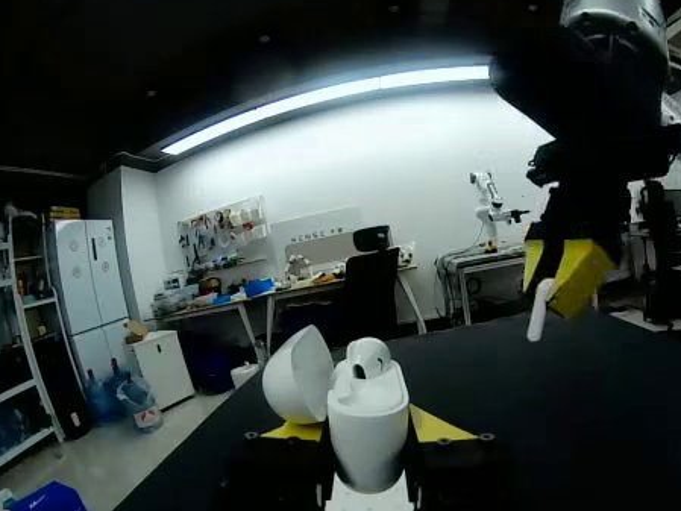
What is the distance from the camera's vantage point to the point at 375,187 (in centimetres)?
307.6

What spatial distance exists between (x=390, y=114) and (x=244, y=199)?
1.75 meters

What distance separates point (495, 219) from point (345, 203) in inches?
56.40

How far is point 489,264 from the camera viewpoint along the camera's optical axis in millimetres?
2027

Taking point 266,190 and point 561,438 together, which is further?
point 266,190

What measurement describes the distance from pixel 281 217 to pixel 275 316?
100.8 cm

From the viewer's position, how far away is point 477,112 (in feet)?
9.37

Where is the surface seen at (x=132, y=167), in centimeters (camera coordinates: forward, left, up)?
(318.3, 252.4, 111.4)

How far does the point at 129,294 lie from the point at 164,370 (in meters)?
1.21

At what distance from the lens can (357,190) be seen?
3.11 metres

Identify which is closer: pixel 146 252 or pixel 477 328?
pixel 477 328

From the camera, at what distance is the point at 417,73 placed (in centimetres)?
254.2

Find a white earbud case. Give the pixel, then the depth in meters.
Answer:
(369, 437), 0.080 meters

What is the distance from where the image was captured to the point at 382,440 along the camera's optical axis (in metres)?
0.08

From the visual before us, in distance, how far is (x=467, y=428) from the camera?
265 millimetres

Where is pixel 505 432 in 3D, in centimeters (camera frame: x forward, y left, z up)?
(23.6, -15.2, -16.4)

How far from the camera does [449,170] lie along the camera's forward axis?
2923 mm

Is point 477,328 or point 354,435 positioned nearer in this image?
point 354,435
